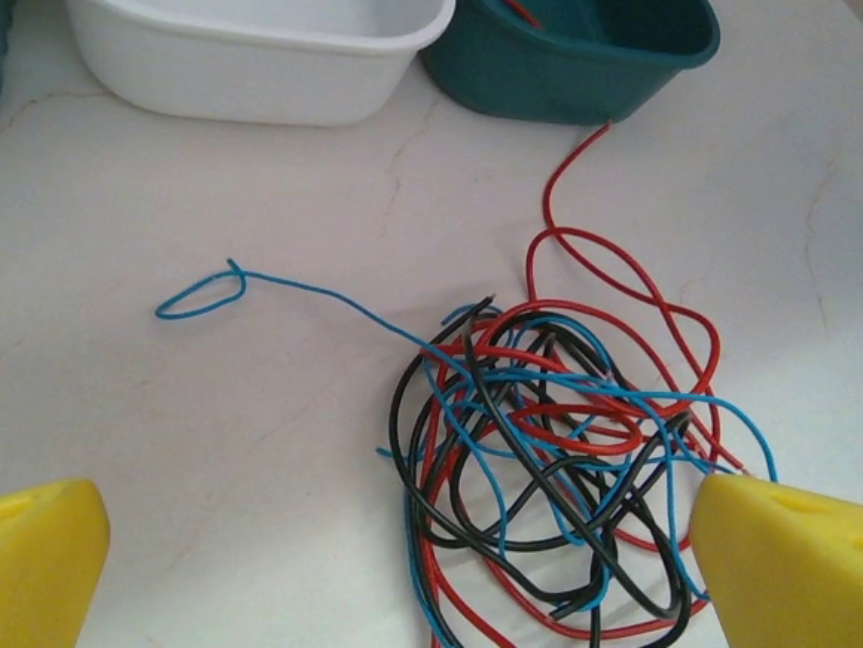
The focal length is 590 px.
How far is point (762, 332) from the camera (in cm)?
31.7
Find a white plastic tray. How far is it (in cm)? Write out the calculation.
Location: (289, 43)
Opposite edges: (75, 29), (444, 29)
Span in the image = 444 - 75 = 369 px
Real span ≈ 14.2 cm
Distance = focal length × real span / span in the image = 590 × 14.2 / 369 = 22.7 cm
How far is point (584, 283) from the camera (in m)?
0.290
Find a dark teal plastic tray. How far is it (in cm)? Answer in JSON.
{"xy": [619, 6], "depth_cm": 37.5}
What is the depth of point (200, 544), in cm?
18.6
